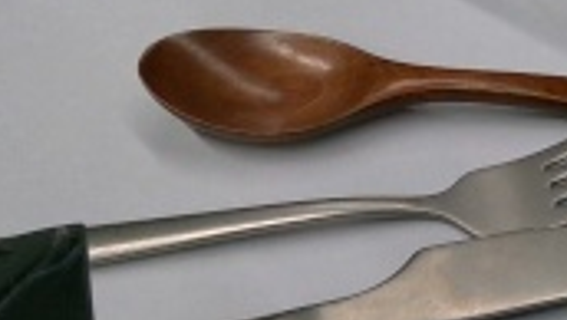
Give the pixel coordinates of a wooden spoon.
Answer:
(324, 87)

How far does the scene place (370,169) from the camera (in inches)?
7.23

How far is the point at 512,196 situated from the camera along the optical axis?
167 millimetres

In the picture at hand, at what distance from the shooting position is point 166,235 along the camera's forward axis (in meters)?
0.180

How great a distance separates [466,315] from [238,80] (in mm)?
93

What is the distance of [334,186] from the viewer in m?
0.183

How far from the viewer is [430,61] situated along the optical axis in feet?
0.685

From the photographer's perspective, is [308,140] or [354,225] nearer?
[354,225]

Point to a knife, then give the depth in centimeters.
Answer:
[522,278], 15.0 centimeters

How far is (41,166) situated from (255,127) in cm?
6.4

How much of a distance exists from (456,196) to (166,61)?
89 millimetres

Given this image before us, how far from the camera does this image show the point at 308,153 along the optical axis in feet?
0.631

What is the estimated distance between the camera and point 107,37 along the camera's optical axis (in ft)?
0.817

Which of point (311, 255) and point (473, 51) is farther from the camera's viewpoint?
point (473, 51)

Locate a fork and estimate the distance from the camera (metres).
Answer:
(456, 202), 0.169 metres

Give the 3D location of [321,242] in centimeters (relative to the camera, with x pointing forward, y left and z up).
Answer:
(17.1, -1.0, -2.0)

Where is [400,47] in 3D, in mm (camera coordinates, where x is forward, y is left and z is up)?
(216, -36, 34)

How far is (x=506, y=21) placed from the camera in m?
0.214

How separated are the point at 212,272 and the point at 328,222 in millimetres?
30
